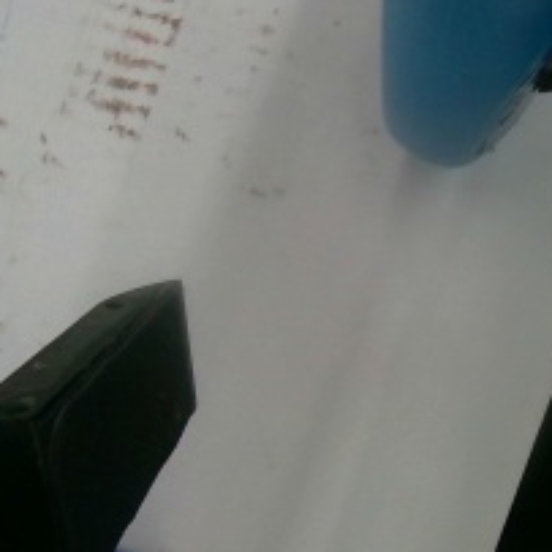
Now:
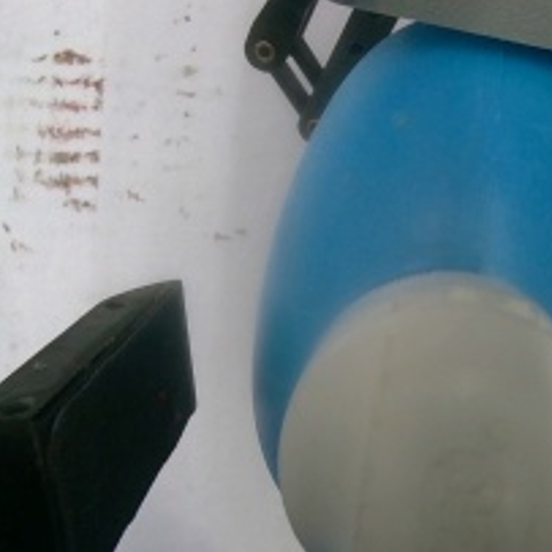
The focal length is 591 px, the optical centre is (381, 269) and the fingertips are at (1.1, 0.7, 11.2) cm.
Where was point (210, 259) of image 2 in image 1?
[241, 213]
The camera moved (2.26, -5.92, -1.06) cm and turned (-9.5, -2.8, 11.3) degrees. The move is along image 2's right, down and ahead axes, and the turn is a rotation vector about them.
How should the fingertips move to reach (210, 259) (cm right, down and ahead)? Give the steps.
Match in image 1: (241, 213)
Lens distortion: small
With the camera's turn undone = (241, 213) rotated by (9.5, 2.8, -11.3) degrees = (250, 140)
Disparity in y = 140 - 259 = -119 px
Pixels from centre = 140 - 269 = -129 px
Depth = (focal length * move down - pixels from centre * move ahead) / disparity = (591 * (-5.92) - (-129) * (-1.06)) / (-119) = (-3498.72 - 136.74) / (-119) = -3635.46 / (-119) = 30.6 cm
Right of the camera = (x - centre x) * depth / focal length = (210 - 381) * 30.6 / 591 = -8.9 cm
Down from the camera = (y - centre y) * depth / focal length = (259 - 269) * 30.6 / 591 = -0.5 cm
Offset = (right, down, depth) - fingertips = (-8.9, -0.5, 30.6) - (1.1, 0.7, 11.2) = (-10.0, -1.2, 19.4) cm
If I closed now, would that point be between the fingertips? no
